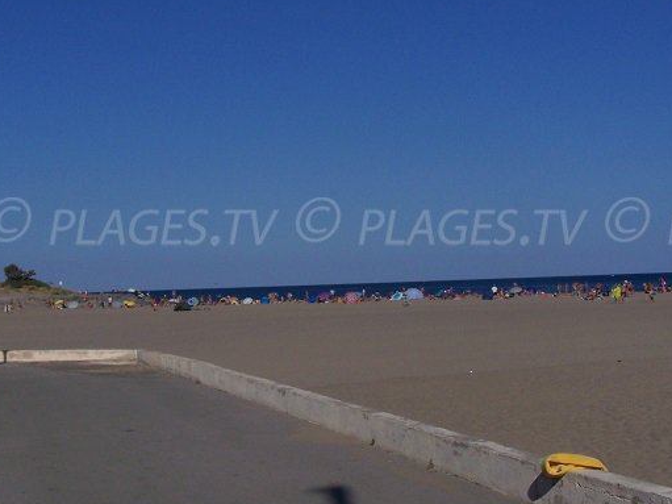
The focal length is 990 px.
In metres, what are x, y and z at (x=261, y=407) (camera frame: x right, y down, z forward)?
(-0.95, 1.97, 12.53)

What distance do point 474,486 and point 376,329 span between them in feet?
75.0

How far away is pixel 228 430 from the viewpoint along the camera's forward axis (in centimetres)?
1066

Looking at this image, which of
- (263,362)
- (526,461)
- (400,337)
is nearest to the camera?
(526,461)

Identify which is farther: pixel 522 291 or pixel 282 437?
pixel 522 291

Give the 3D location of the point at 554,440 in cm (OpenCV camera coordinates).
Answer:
(207, 179, 932)

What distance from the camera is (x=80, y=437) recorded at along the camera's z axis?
10.3 meters

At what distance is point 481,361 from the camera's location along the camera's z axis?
18686 mm

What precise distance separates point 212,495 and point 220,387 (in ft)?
24.2

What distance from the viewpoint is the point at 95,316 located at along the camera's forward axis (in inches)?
1877

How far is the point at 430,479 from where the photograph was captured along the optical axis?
7854mm

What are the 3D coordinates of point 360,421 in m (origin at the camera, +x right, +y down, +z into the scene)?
(0.25, 1.67, 9.72)

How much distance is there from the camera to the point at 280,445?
9.64 meters

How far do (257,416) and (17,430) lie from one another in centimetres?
269

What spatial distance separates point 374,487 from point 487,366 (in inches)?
400

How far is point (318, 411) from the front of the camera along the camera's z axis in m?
10.8

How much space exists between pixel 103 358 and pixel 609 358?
10668 mm

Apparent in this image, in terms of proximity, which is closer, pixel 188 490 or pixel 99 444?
pixel 188 490

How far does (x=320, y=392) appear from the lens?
550 inches

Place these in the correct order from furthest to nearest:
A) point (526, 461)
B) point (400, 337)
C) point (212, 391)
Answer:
1. point (400, 337)
2. point (212, 391)
3. point (526, 461)

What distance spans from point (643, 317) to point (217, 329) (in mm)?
14384

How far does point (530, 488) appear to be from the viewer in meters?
6.88

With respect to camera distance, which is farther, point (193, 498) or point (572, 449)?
point (572, 449)
